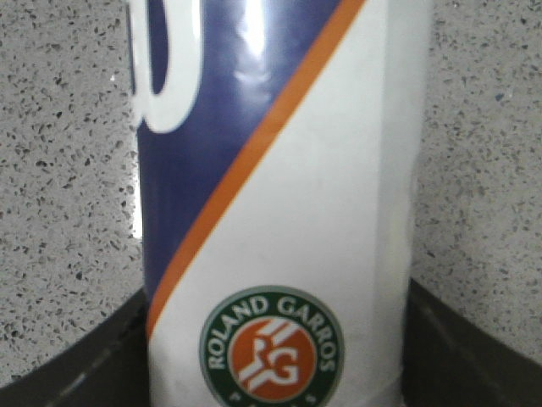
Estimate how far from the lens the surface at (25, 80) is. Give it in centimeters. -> 16.1 cm
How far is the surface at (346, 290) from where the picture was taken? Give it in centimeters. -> 7.4 cm
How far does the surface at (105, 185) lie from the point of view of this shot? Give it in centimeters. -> 16.4 cm
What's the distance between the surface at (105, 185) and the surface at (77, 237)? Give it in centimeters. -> 2.3 cm
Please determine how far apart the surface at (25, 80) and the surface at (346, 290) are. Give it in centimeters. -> 15.2 cm
